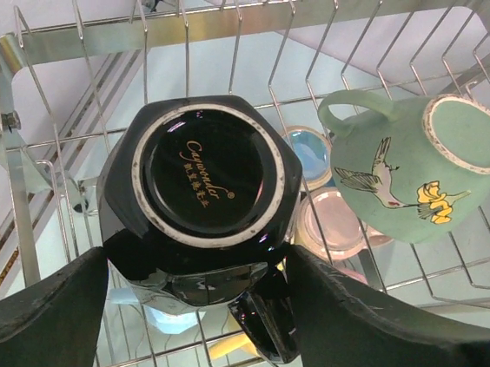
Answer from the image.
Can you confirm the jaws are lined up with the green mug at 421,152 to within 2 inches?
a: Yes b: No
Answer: b
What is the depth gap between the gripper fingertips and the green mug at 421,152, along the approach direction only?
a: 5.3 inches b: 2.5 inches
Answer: b
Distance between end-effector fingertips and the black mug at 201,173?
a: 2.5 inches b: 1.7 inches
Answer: b
